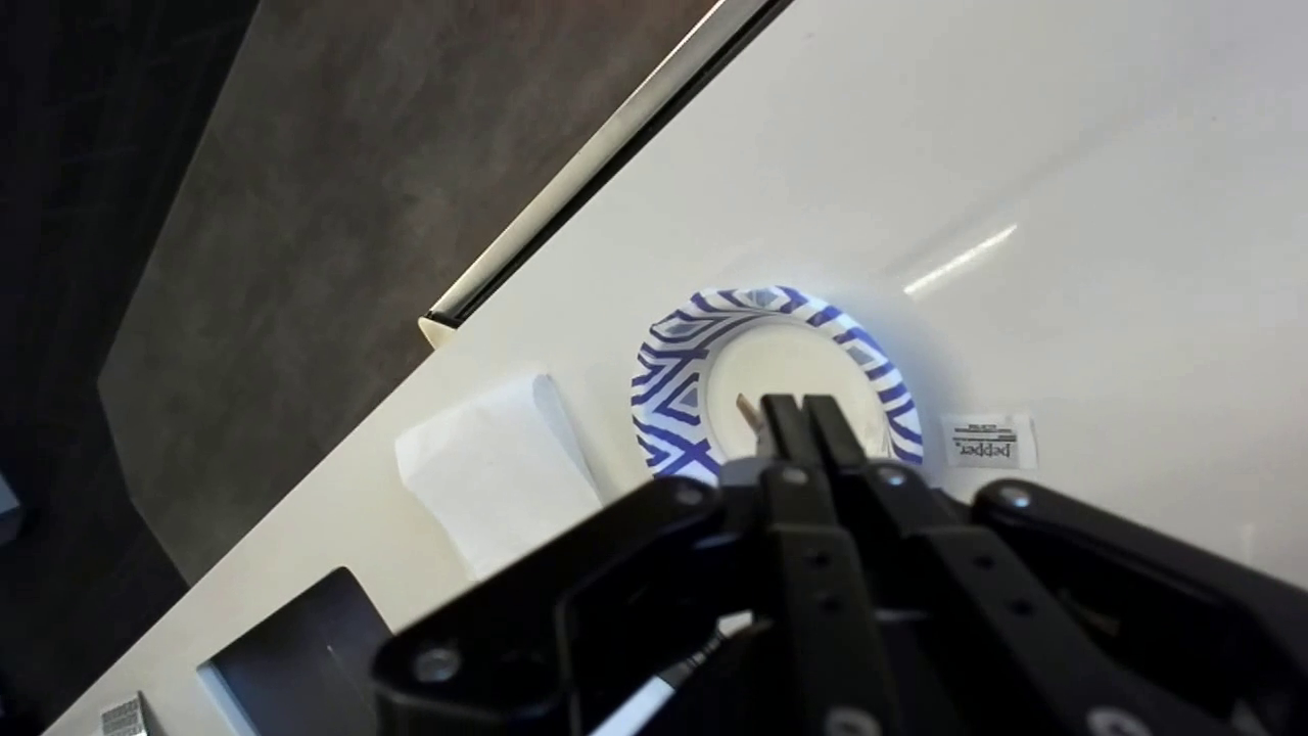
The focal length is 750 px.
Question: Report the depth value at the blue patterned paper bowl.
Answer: about 0.406m

